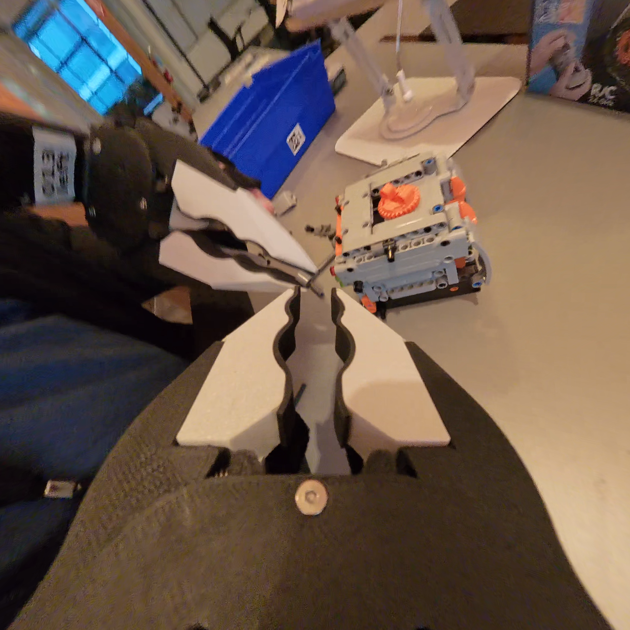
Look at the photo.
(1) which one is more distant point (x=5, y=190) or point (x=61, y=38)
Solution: point (x=61, y=38)
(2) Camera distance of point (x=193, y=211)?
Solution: roughly 16.0 cm
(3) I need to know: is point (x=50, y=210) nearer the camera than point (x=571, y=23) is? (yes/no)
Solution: no
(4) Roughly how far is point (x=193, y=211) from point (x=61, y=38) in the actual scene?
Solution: roughly 628.0 cm
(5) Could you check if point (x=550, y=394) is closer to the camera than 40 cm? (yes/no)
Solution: yes
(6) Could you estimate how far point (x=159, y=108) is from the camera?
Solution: roughly 364.9 cm
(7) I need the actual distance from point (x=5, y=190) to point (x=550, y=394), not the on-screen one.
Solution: roughly 33.3 cm
